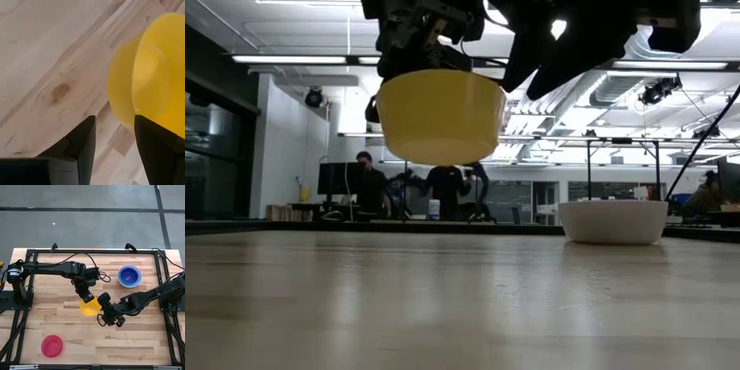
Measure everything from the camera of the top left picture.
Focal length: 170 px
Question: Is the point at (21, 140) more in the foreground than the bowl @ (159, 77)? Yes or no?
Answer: No

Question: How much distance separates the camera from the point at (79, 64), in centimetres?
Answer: 24.8 cm

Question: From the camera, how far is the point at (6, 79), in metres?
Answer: 0.207 m

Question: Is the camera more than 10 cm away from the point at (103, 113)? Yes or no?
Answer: Yes

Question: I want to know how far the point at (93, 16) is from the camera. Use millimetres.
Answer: 260 mm

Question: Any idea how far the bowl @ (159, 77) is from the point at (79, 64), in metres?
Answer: 0.117 m

